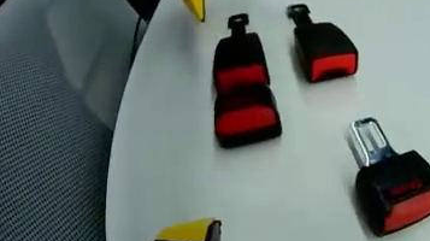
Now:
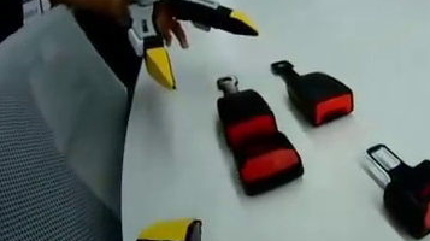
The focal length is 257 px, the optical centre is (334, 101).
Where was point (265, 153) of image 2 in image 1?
[243, 107]
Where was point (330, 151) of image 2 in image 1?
[319, 113]
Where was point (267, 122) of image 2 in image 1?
[259, 72]
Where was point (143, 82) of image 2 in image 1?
[161, 14]
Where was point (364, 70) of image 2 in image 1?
[385, 28]
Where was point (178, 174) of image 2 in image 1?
[168, 113]
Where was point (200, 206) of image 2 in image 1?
[179, 150]
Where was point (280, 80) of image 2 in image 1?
[291, 25]
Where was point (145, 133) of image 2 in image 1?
[149, 67]
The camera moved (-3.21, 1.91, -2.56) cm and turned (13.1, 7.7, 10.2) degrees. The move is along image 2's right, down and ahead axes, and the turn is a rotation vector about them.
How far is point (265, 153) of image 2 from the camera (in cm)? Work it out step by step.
In image 1: (243, 107)
Lens distortion: small
With the camera's turn undone = (243, 107) rotated by (-13.1, -7.7, -10.2) degrees = (206, 190)
Parallax in x = 206 - 265 = -59 px
Pixels from centre = 206 - 334 = -128 px
Depth = (focal length * move right - pixels from centre * move ahead) / parallax = (257 * (-3.21) - (-128) * (-2.56)) / (-59) = (-824.97 - 327.68) / (-59) = -1152.65 / (-59) = 19.5 cm
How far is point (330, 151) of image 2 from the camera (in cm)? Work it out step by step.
In image 1: (319, 113)
Lens distortion: small
With the camera's turn undone = (319, 113) rotated by (-13.1, -7.7, -10.2) degrees = (291, 180)
Parallax in x = 291 - 330 = -39 px
Pixels from centre = 291 - 334 = -43 px
Depth = (focal length * move right - pixels from centre * move ahead) / parallax = (257 * (-3.21) - (-43) * (-2.56)) / (-39) = (-824.97 - 110.08) / (-39) = -935.05 / (-39) = 24.0 cm
